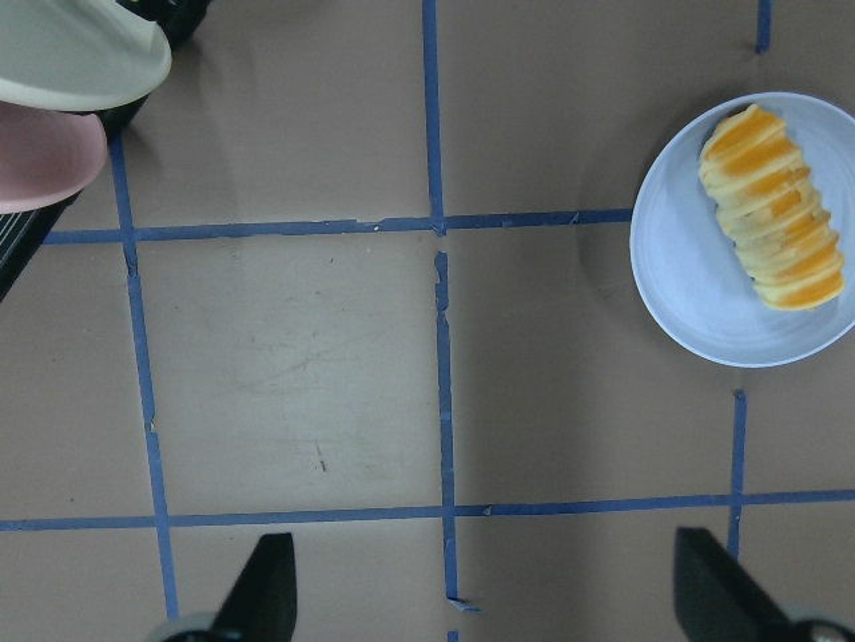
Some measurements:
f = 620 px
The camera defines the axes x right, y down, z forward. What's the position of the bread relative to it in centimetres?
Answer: (22.4, -10.4, 42.8)
